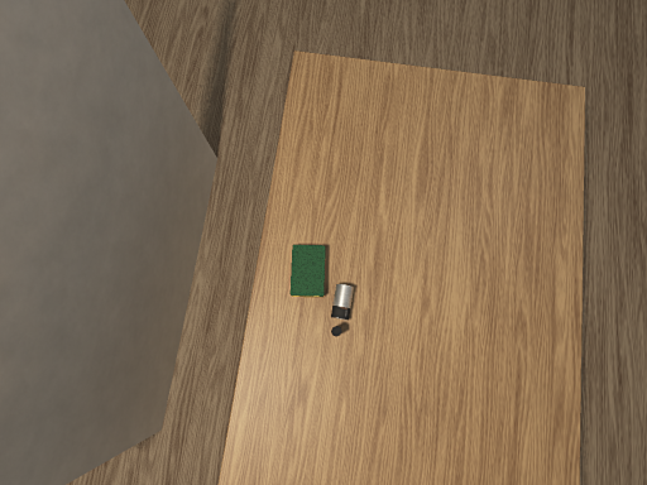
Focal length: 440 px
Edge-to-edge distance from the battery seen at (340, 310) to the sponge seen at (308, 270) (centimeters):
1.9 centimeters
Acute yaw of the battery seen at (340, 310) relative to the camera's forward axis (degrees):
10 degrees
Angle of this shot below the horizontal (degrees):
78 degrees
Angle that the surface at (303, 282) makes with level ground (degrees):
0 degrees
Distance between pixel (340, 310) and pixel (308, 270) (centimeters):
9.1 centimeters
